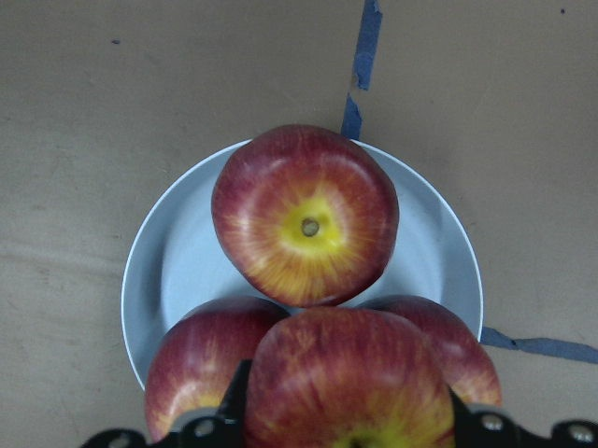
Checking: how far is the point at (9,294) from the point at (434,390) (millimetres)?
237 mm.
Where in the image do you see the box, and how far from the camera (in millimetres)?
Not in frame.
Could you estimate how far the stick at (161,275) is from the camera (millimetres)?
Not in view.
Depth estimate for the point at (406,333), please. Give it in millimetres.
117 mm.
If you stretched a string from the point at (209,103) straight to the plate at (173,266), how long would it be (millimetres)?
88 mm.
